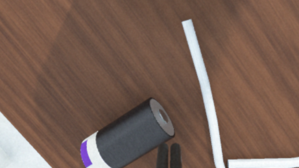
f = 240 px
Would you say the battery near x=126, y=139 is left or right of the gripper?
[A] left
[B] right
[A] left
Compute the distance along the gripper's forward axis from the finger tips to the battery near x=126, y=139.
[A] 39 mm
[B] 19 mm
[A] 39 mm
